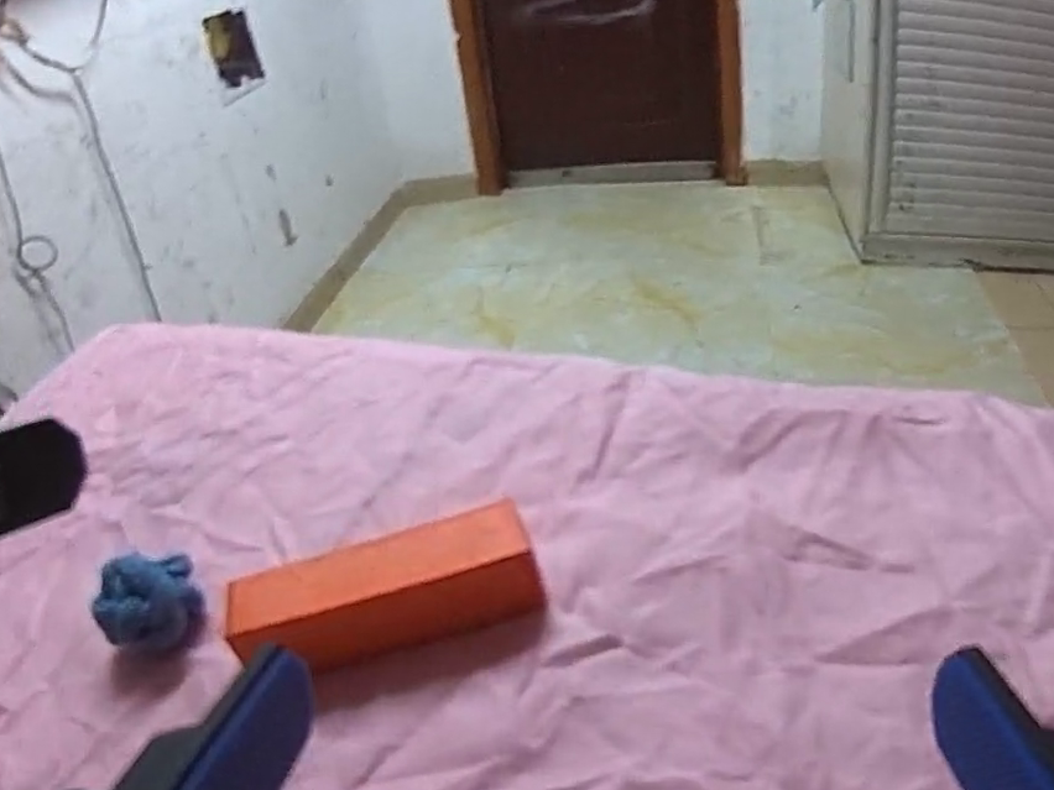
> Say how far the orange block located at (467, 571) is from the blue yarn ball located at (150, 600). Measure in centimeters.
About 10.2 centimeters apart.
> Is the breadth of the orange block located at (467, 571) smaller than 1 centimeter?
no
